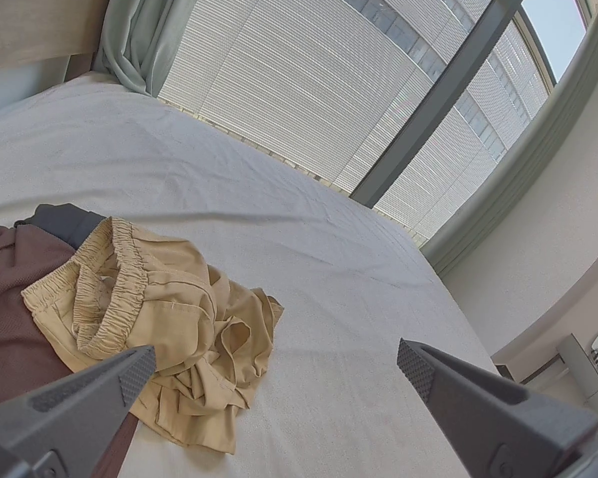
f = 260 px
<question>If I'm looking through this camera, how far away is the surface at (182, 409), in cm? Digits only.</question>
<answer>26.3</answer>
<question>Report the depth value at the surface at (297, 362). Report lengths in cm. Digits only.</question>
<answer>43.9</answer>
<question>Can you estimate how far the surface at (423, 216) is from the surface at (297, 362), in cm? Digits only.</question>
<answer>172.1</answer>
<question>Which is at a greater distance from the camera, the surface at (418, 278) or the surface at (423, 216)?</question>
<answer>surface at (423, 216)</answer>
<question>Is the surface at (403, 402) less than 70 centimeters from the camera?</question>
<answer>Yes.</answer>
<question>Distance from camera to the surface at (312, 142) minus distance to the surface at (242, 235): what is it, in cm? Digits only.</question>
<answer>79.2</answer>
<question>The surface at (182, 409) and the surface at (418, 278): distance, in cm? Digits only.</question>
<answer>112.3</answer>
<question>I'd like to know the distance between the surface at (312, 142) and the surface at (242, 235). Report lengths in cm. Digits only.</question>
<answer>97.4</answer>
